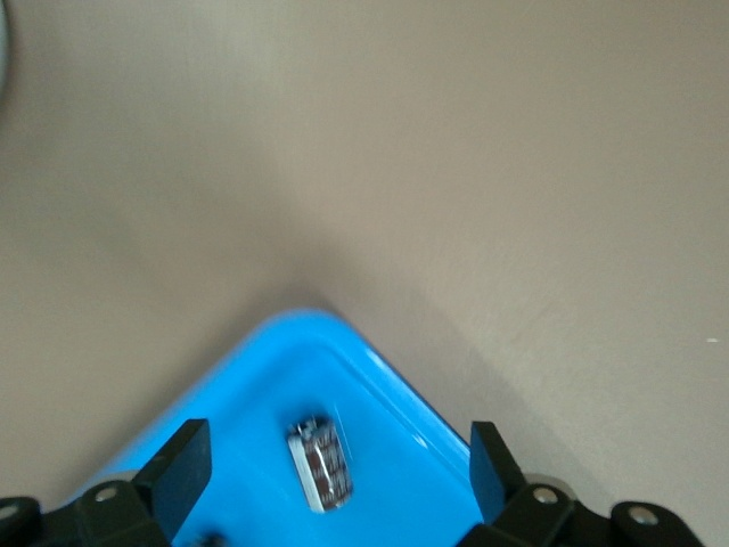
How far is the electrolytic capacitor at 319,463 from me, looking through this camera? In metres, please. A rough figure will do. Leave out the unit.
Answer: 0.26
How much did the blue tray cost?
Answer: The photo doesn't show a price, so I can't tell what the tray cost.
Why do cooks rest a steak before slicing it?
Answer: So it keeps more of its juices.
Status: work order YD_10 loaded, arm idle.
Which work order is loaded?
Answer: The loaded work order is YD_10.
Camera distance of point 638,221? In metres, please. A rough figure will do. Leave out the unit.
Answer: 0.26
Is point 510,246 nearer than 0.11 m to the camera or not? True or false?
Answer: False
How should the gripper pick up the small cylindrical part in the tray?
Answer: Gently, by the sides of its body.
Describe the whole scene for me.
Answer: A bright blue tray with a rounded corner sits on a plain beige surface. Inside it is a small brown cylindrical part with a pale stripe, and a bit of something dark shows at the bottom edge. Two black gripper fingers with metal screws reach in from the lower left and lower right.
